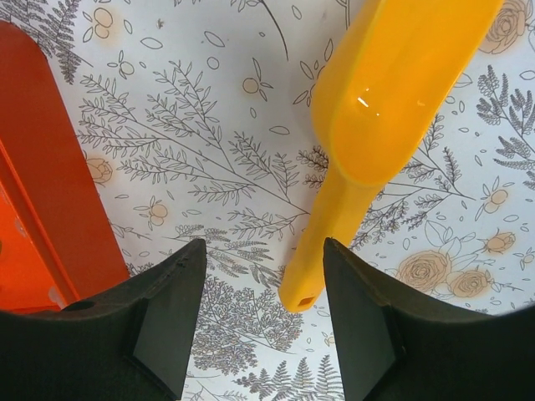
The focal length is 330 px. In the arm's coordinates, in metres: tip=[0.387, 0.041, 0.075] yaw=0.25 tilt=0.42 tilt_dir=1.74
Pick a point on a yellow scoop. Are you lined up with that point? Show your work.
Yellow scoop: pixel (389, 75)
Where the gripper would land: (262, 190)
Error right in the image ≈ 0.058 m
Error up in the image ≈ 0.070 m
Image right, in the arm's axes = (cos(yaw), sin(yaw)) = (cos(0.25), sin(0.25)) = (0.969, 0.247)
Image up, in the arm's axes = (-sin(yaw), cos(yaw)) = (-0.247, 0.969)
Move = error right × image right + error up × image up = 0.058 × (0.969, 0.247) + 0.070 × (-0.247, 0.969) = (0.039, 0.082) m
Target = tip + move = (0.387, 0.041) + (0.039, 0.082) = (0.426, 0.123) m
Distance to move = √(0.039² + 0.082²) = 0.091 m
Lined up (within 0.02 m)? 0.091 ≥ 0.02, so no
